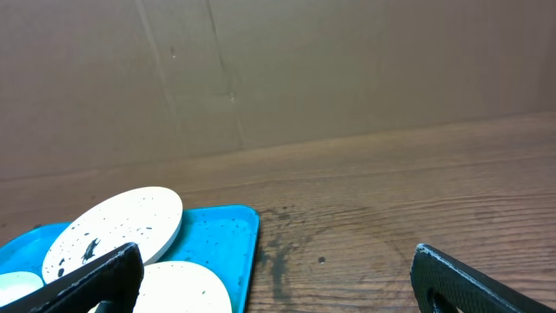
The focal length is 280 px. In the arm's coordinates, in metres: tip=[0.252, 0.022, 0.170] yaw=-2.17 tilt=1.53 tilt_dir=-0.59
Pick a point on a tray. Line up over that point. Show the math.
Tray: pixel (227, 235)
Going straight down, the gripper lands: below the image
Gap right in the image: about -0.102 m
Gap up in the image: about 0.226 m
Image right, in the arm's axes = (cos(yaw), sin(yaw)) = (cos(-2.17), sin(-2.17)) = (-0.564, -0.826)
Image up, in the arm's axes = (-sin(yaw), cos(yaw)) = (0.826, -0.564)
Move = gap right * image right + gap up * image up = -0.102 * (-0.564, -0.826) + 0.226 * (0.826, -0.564) = (0.244, -0.043) m
Target = tip + move = (0.252, 0.022) + (0.244, -0.043) = (0.496, -0.021) m
Length of the move = sqrt(0.244^2 + (-0.043)^2) = 0.248 m
Lined up already (within 0.02 m)? 0.248 >= 0.02, so no
